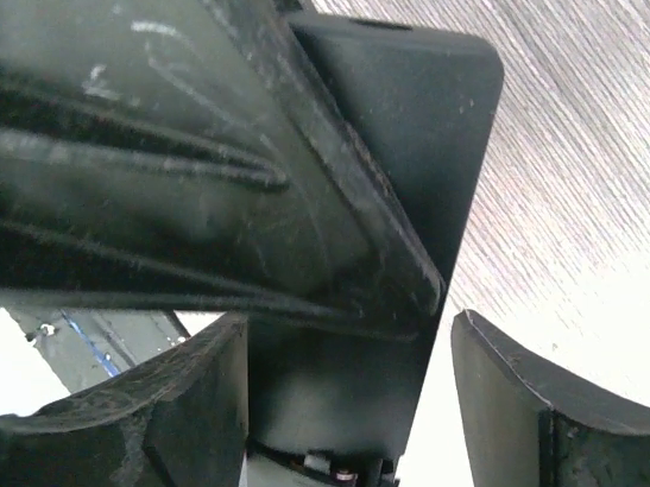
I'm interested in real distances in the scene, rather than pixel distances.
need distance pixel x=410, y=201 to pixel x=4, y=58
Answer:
2.3 inches
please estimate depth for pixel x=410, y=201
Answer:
3.3 inches
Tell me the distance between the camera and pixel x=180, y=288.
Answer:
3.2 inches
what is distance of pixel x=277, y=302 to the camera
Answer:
3.4 inches
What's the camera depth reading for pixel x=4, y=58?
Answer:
2.6 inches
